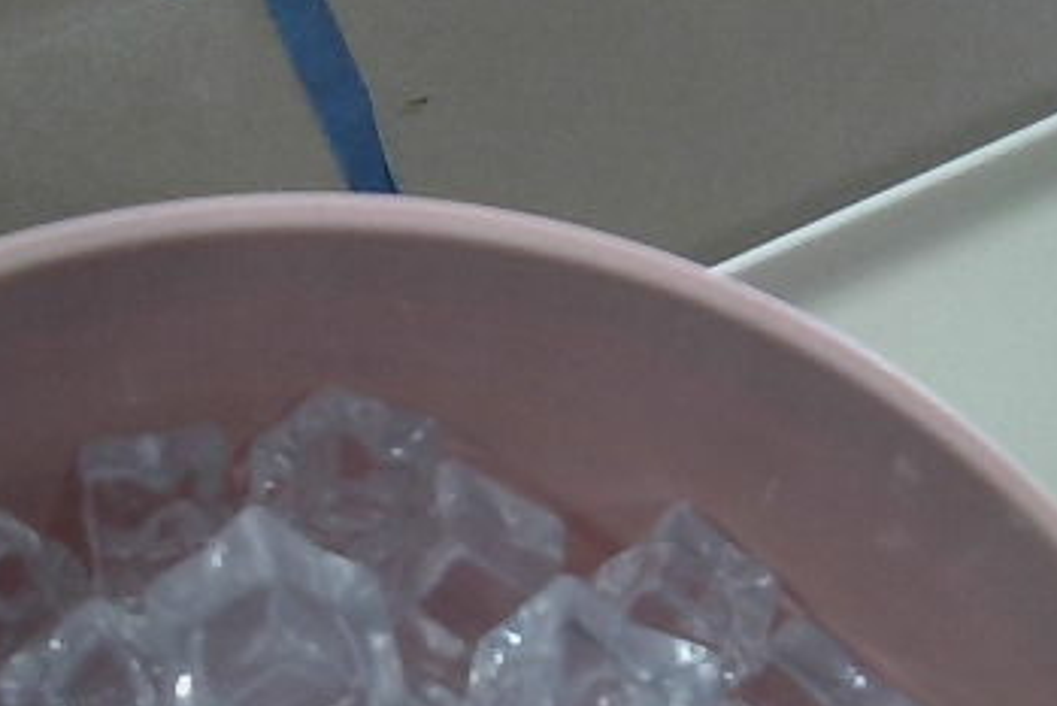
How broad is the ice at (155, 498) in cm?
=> 1.8 centimeters
